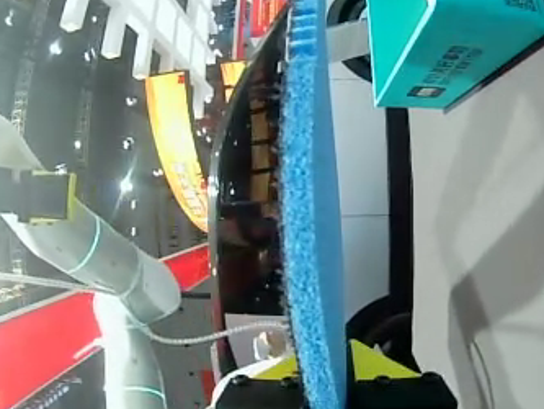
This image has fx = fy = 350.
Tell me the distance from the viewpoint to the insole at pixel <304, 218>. about 5.8 cm
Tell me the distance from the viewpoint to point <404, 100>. about 55.2 cm
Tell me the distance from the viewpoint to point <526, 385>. about 29.7 cm
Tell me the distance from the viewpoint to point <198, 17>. about 722.2 cm
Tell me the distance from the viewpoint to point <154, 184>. about 716.6 cm
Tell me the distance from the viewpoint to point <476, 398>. about 43.6 cm
